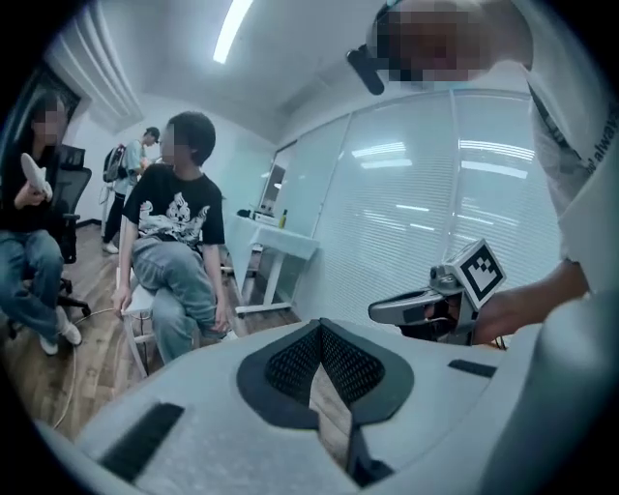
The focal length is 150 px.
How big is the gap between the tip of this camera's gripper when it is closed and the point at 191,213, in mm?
695

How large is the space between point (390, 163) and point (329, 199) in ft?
2.00

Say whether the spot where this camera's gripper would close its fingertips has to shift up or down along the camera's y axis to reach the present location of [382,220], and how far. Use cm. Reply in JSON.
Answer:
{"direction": "up", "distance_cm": 24.2}

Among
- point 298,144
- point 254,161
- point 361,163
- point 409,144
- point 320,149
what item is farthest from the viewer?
point 254,161

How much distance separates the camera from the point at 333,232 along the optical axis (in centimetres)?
124.4

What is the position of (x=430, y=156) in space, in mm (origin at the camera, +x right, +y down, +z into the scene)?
(778, -610, 715)

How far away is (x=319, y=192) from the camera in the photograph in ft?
4.77

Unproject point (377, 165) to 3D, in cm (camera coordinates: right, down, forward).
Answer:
(51.0, -65.1, 100.9)

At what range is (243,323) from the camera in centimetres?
102.3

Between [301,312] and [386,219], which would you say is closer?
[386,219]

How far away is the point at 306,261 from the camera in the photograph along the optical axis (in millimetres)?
1440

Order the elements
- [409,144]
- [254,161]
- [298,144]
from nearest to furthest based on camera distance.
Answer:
[409,144] → [298,144] → [254,161]

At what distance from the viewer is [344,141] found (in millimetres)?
1307

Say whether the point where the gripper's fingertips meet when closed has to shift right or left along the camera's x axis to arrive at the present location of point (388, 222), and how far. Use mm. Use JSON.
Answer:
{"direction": "right", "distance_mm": 494}

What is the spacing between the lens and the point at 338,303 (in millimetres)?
1098

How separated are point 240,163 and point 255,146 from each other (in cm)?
48.8

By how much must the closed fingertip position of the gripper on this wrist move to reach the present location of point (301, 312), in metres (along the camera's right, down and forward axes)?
(-0.120, 0.583, 1.267)

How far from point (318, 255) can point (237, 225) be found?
809mm

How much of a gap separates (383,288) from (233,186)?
283.5cm

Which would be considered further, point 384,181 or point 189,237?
point 384,181

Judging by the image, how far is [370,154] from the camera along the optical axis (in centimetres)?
106.3

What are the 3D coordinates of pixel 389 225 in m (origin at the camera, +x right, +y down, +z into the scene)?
(0.505, -0.151, 0.899)

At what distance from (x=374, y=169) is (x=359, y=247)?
0.64 m

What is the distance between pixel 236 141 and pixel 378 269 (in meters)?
3.10

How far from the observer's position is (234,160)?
2.28 meters

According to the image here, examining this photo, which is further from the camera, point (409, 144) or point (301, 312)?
point (301, 312)

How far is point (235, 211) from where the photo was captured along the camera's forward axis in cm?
255.2
